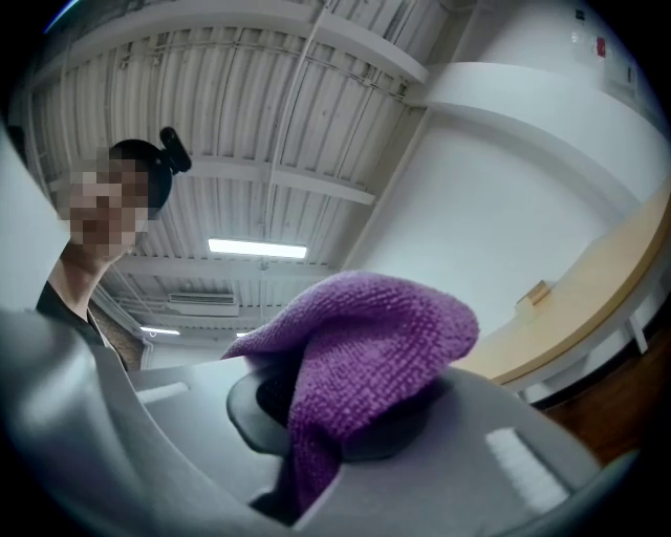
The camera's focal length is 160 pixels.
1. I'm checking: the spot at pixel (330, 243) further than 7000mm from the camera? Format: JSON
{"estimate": false}
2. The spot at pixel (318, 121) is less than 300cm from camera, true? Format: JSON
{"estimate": true}
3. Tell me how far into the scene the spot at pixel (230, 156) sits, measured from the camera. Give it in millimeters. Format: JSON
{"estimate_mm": 1352}
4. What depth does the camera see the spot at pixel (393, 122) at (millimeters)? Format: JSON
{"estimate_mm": 1461}
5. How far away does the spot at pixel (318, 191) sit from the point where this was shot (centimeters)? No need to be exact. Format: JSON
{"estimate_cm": 169}
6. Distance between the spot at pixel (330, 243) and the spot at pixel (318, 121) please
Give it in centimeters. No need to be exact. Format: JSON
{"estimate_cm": 183}
